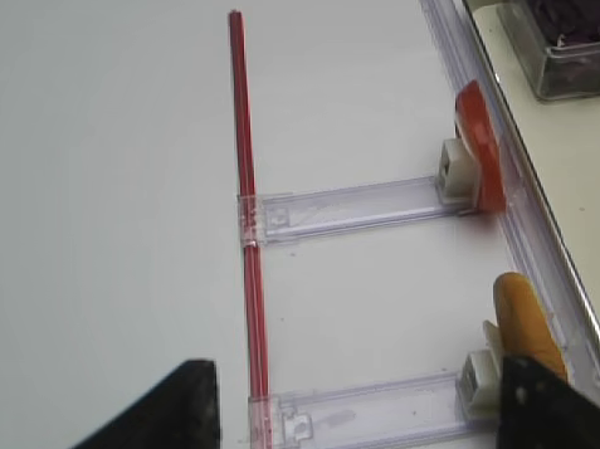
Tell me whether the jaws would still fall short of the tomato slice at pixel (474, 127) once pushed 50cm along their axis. no
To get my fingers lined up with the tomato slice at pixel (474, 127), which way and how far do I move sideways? right by 7.2cm
